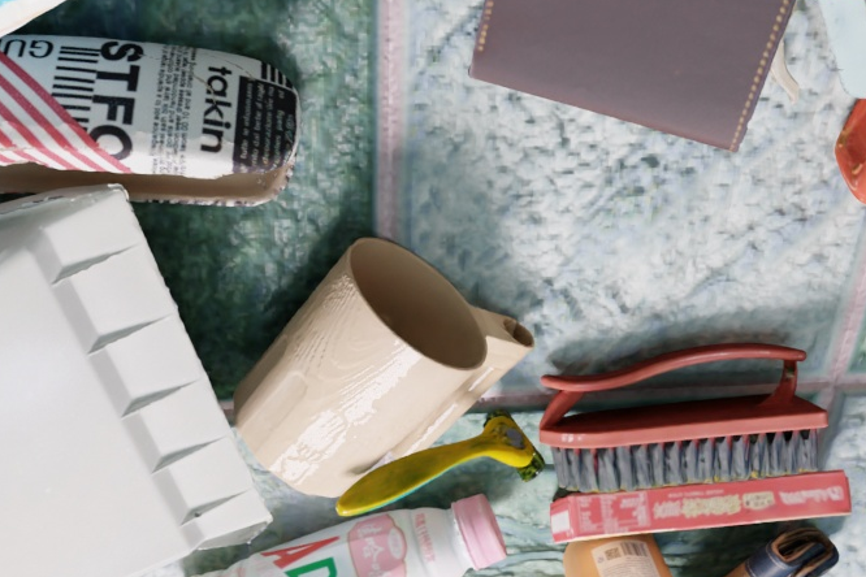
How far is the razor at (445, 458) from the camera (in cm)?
60.8
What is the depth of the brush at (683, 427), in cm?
63.8
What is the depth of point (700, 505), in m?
0.660
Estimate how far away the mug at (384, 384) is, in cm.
59.6
